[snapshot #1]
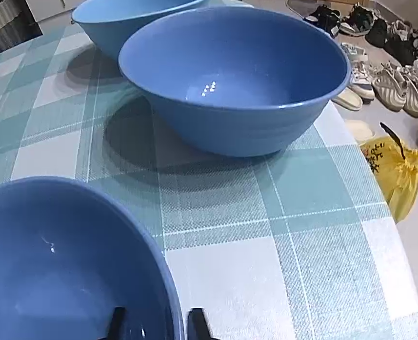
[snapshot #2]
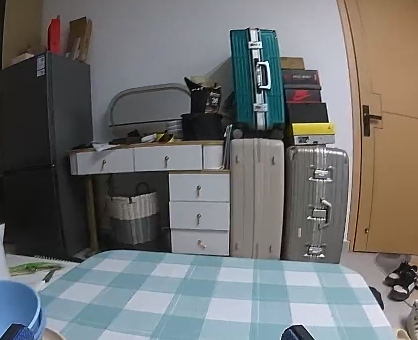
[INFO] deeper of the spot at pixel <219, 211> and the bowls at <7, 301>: The spot at pixel <219, 211>
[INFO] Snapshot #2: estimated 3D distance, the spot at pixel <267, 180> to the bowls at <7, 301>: 144.6 cm
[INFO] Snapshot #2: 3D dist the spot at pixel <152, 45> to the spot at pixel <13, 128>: 118.6 cm
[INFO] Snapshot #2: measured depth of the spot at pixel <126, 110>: 215.2 cm
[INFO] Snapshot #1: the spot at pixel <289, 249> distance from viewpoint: 20.1 cm
